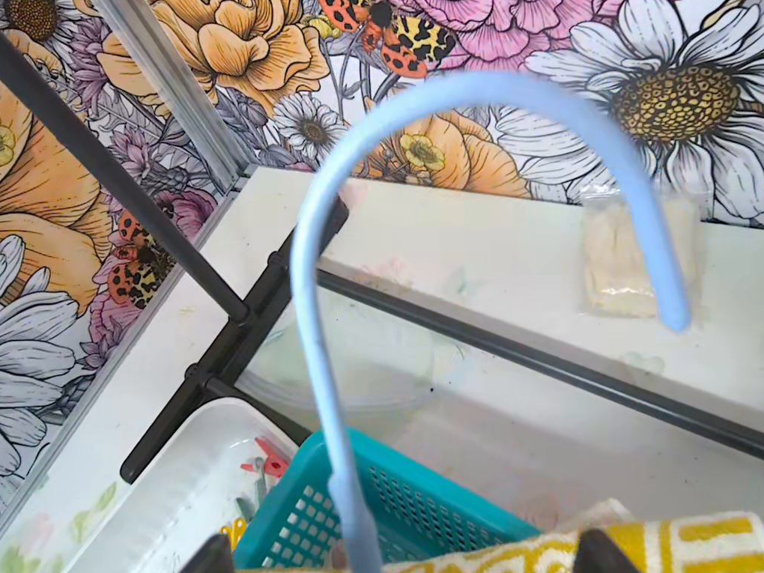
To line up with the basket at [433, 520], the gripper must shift right.
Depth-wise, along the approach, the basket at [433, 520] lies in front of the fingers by 20.0 cm.
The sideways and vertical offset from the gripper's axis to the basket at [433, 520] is 2.1 cm to the right and 24.6 cm down.
